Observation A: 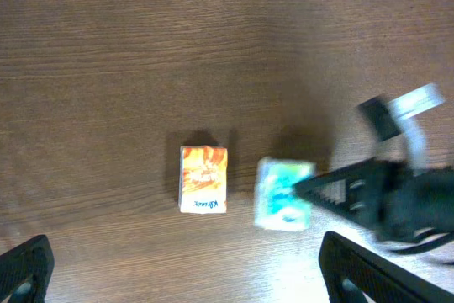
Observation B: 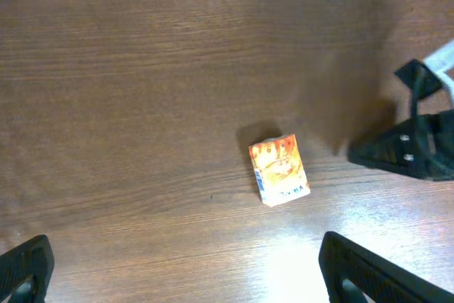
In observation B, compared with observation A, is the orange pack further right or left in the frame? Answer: right
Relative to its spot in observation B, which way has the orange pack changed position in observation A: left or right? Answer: left
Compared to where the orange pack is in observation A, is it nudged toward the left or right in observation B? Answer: right
